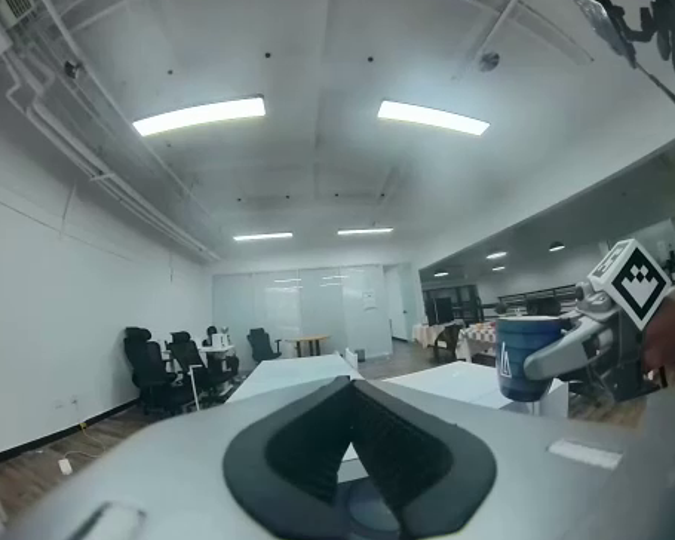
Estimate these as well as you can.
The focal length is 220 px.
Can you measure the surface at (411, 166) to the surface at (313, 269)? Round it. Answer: 137 in
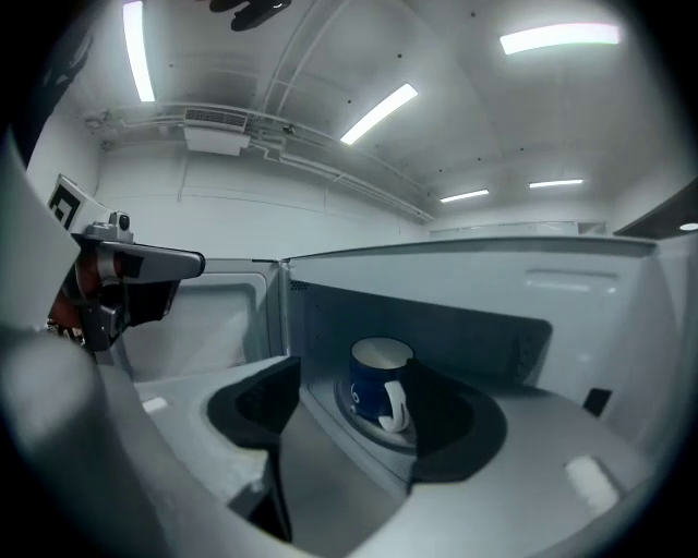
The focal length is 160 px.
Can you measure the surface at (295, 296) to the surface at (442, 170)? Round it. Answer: 217 in
